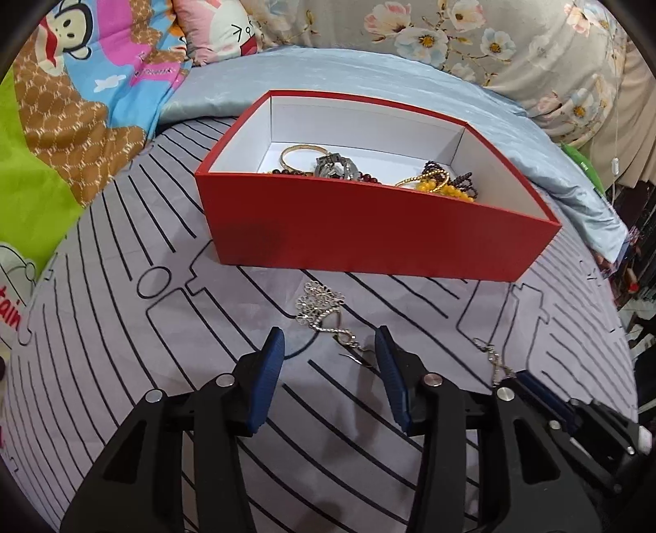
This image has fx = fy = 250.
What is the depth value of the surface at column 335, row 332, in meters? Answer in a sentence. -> From the viewpoint of this photo, the surface at column 335, row 332 is 0.131 m away.
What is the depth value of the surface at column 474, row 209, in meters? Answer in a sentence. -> From the viewpoint of this photo, the surface at column 474, row 209 is 0.110 m away.
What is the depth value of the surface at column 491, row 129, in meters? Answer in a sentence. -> From the viewpoint of this photo, the surface at column 491, row 129 is 0.367 m away.
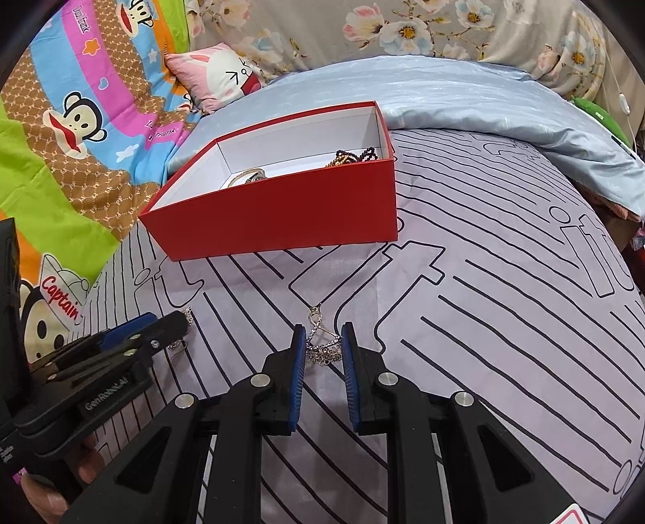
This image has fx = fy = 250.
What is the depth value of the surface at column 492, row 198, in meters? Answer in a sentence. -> From the viewpoint of this photo, the surface at column 492, row 198 is 0.184 m away.
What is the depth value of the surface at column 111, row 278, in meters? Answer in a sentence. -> From the viewpoint of this photo, the surface at column 111, row 278 is 0.252 m away.
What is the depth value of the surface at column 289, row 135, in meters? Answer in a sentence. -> From the viewpoint of this photo, the surface at column 289, row 135 is 0.290 m away.
